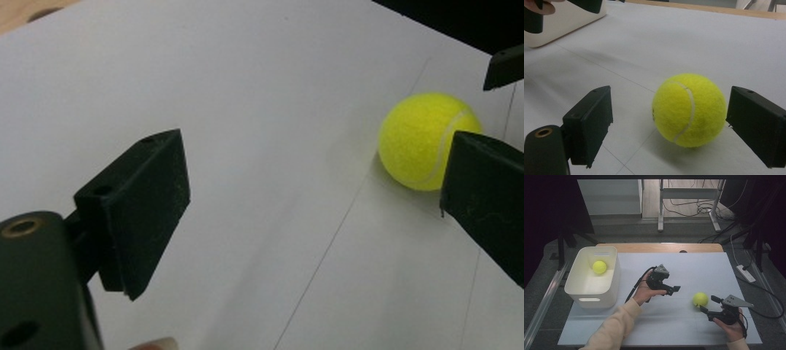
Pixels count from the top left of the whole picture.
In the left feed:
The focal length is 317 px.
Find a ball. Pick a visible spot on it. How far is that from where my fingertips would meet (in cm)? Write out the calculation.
Where the fingertips would meet: pixel (309, 161), depth ≈ 10.8 cm
Ball: pixel (424, 143), depth ≈ 19.2 cm
Forward = object depth − fingertip depth = 19.2 − 10.8 = 8.4 cm
Right of the fingertips ≈ 7.4 cm
Down from the fingertips ≈ -1.4 cm
Straight-line distance = √(forward² + right² + down²) = √(8.4² + 7.4² + (-1.4)²) = 11.3 cm
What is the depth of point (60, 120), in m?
0.21
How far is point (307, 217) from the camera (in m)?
0.21
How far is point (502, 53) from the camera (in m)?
0.20
